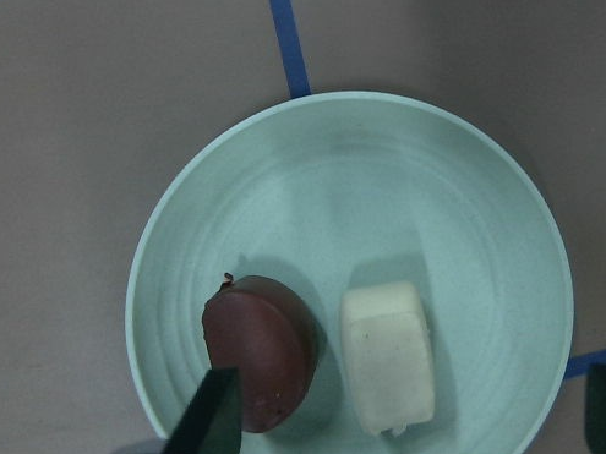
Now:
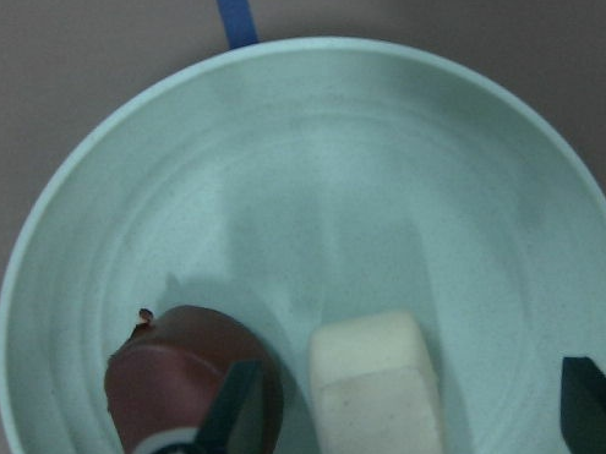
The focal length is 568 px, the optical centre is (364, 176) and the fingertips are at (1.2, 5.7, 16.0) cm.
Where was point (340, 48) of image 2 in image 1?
[367, 99]
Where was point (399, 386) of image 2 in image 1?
[403, 325]
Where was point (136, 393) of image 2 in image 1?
[224, 326]
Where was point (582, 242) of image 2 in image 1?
[534, 241]
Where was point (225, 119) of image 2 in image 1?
[286, 145]
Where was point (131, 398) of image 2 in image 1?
[220, 329]
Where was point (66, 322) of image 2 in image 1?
[169, 284]
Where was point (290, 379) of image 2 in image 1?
[323, 334]
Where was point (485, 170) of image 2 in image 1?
[466, 187]
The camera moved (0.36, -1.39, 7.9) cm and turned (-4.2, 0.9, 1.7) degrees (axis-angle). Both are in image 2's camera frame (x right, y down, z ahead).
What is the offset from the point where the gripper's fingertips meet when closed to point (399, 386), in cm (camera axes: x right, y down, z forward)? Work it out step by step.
Same point in image 1: (403, 325)
Lens distortion: small
With the camera's turn undone = (403, 325) rotated by (4.2, -0.9, -1.7) degrees = (397, 280)
Shift in y = 280 − 386 = -106 px
Pixels from centre = 280 − 176 = 104 px
Depth = (focal length × move down − pixels from centre × move ahead) ÷ shift = (568 × (-1.39) − 104 × 7.9) ÷ (-106) = (-789.52 − 821.6) ÷ (-106) = -1611.12 ÷ (-106) = 15.2 cm
Right of the camera = (x − centre x) × depth ÷ focal length = (399 − 364) × 15.2 ÷ 568 = 0.9 cm
Down from the camera = (y − centre y) × depth ÷ focal length = (386 − 176) × 15.2 ÷ 568 = 5.6 cm
From the fingertips = (right, down, depth) − fingertips = (0.9, 5.6, 15.2) − (1.2, 5.7, 16.0) = (-0.3, -0.1, -0.8) cm
Between the fingers? yes
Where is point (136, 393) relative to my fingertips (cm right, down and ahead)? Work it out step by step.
Same point in image 1: (224, 326)
Lens distortion: small
With the camera's turn undone = (224, 326) rotated by (4.2, -0.9, -1.7) degrees = (221, 287)
Shift in y = 287 − 393 = -106 px
Pixels from centre = 287 − 176 = 111 px
Depth = (focal length × move down − pixels from centre × move ahead) ÷ shift = (568 × (-1.39) − 111 × 7.9) ÷ (-106) = (-789.52 − 876.9) ÷ (-106) = -1666.42 ÷ (-106) = 15.7 cm
Right of the camera = (x − centre x) × depth ÷ focal length = (136 − 364) × 15.7 ÷ 568 = -6.3 cm
Down from the camera = (y − centre y) × depth ÷ focal length = (393 − 176) × 15.7 ÷ 568 = 6.0 cm
From the fingertips = (right, down, depth) − fingertips = (-6.3, 6.0, 15.7) − (1.2, 5.7, 16.0) = (-7.5, 0.3, -0.3) cm
Between the fingers? no
